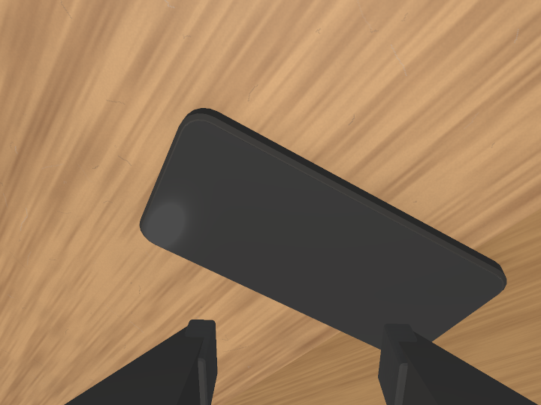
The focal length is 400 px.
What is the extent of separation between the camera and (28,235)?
0.193 metres

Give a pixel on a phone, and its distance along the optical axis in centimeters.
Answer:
(309,235), 15.8 centimeters

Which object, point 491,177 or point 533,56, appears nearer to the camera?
point 533,56

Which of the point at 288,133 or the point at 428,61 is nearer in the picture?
the point at 428,61

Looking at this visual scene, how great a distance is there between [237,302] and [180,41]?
0.410ft

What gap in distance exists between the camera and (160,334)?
0.225 metres

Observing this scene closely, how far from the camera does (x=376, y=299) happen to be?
0.569 feet

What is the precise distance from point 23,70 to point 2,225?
8.6 cm

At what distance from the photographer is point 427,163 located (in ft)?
0.466

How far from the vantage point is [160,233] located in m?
0.169

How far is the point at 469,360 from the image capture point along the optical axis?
0.203 metres

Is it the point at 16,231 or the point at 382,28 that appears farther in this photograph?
the point at 16,231

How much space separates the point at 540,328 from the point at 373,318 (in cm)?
7.8

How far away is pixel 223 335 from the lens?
217 mm

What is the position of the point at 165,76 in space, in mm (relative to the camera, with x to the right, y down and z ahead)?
(-36, -44, 137)

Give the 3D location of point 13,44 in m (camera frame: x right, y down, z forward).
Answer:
(-0.089, -0.055, 0.138)

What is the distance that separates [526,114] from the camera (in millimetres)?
128

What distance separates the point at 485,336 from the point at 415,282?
0.060 metres
